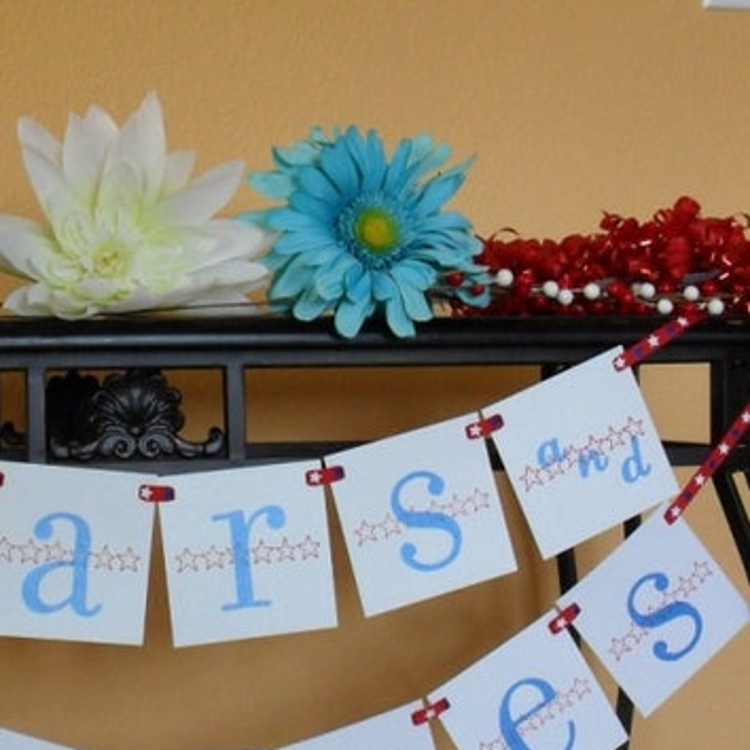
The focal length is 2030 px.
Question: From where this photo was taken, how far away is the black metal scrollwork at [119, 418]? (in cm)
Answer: 120.4

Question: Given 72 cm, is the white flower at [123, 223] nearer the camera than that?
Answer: no

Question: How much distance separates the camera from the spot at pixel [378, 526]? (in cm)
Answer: 118.9

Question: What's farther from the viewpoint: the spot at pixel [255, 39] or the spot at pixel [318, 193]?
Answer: spot at pixel [255, 39]

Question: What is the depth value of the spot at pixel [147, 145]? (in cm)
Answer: 120.8

